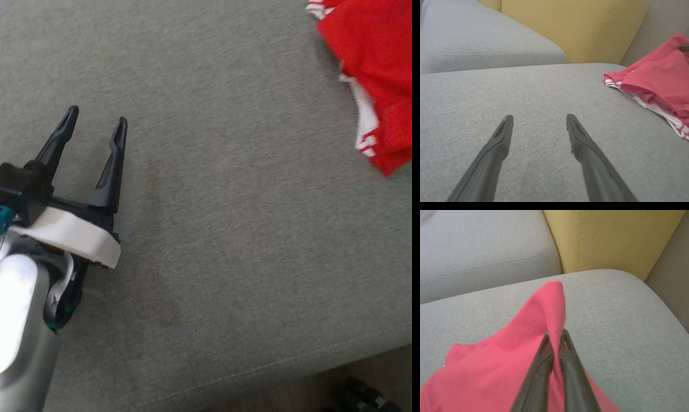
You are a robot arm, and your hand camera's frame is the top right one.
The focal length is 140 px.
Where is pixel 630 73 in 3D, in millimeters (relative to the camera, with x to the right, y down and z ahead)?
(150, -54, 291)

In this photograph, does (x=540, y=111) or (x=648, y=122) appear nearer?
(x=540, y=111)

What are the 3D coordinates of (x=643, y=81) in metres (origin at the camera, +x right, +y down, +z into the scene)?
(0.169, -0.037, 0.278)

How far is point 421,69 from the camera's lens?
1.201 ft

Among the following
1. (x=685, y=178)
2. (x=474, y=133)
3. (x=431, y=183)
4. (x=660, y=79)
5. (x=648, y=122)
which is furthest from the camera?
(x=660, y=79)

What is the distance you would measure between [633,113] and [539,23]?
815 millimetres

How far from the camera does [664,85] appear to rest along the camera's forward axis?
0.276 m

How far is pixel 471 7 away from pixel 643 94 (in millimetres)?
1164

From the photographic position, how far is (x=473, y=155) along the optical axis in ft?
0.361

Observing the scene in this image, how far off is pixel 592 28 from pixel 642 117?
1.622 ft

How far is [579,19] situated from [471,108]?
64.6 centimetres

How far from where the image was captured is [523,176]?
0.357 feet

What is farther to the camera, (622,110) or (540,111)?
(622,110)

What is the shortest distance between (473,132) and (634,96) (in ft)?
0.964

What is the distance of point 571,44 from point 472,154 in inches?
26.77

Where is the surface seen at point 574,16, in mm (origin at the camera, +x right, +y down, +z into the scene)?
(91, -390, 654)

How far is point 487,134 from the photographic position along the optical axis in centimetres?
13.0

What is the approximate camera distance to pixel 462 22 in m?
0.537

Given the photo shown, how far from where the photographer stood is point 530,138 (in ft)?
0.462

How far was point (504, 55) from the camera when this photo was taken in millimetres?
457

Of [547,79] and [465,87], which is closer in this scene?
[465,87]

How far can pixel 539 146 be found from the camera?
137 millimetres

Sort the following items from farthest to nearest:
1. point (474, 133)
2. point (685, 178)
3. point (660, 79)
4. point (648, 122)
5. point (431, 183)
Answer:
1. point (660, 79)
2. point (648, 122)
3. point (685, 178)
4. point (474, 133)
5. point (431, 183)
